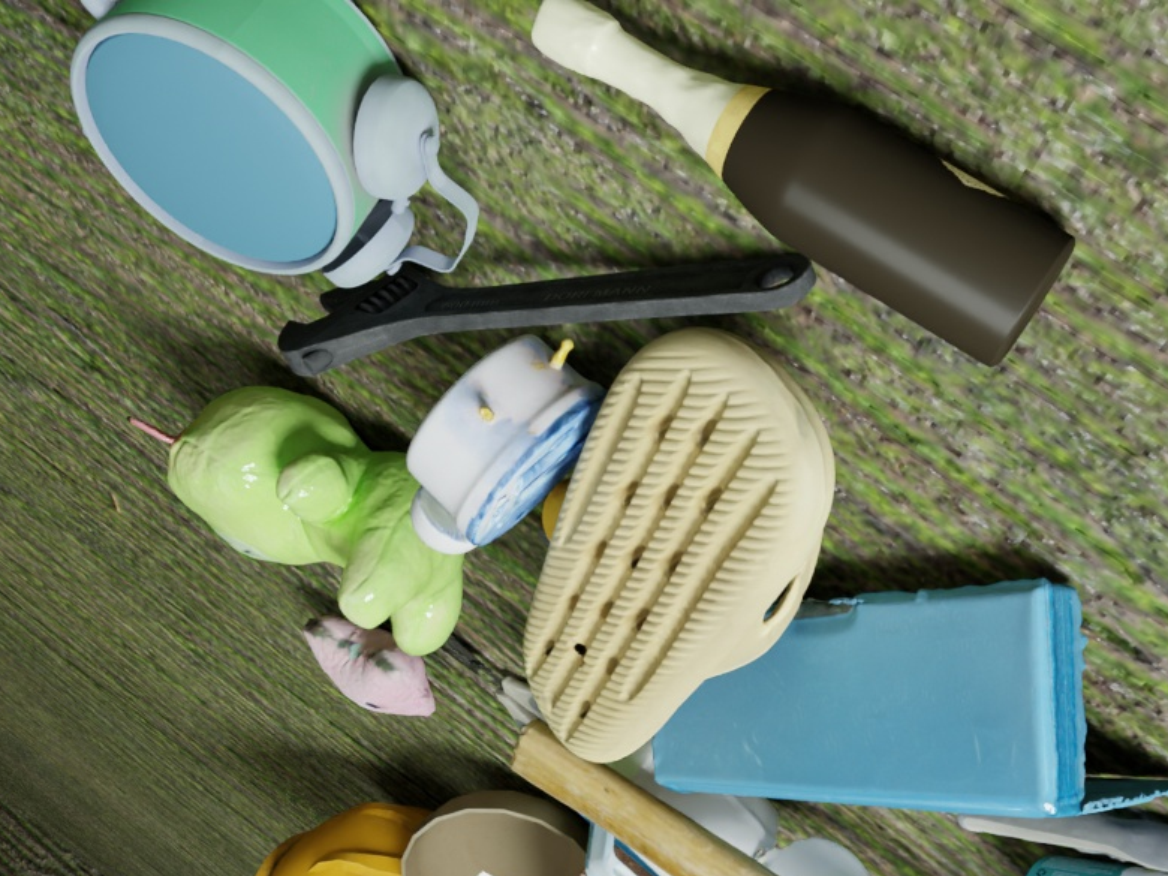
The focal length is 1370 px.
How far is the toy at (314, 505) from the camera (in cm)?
75.0
